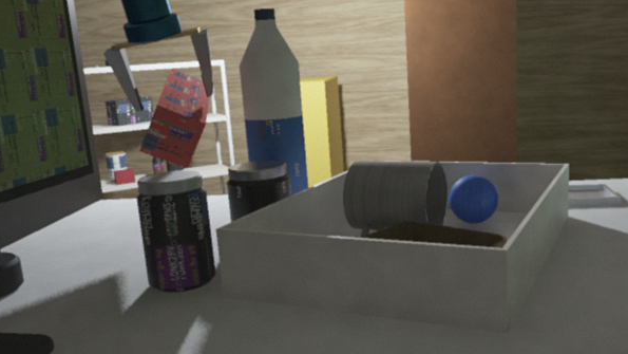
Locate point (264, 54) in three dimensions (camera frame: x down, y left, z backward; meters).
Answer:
(-0.174, 0.070, -0.937)

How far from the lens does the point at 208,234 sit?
0.729 m

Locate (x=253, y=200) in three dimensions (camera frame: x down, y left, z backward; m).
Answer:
(0.031, 0.079, -0.865)

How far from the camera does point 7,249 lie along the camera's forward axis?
94.8 centimetres

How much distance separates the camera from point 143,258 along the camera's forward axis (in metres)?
0.854

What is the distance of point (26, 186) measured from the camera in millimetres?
683

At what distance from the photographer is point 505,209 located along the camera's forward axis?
92.5cm

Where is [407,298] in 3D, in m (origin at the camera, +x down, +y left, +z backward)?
(0.111, -0.086, -0.585)

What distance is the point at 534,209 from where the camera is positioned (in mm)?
651

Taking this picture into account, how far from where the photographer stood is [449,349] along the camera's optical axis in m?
0.526

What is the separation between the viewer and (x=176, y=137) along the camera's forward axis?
0.897 meters

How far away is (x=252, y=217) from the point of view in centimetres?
72.6
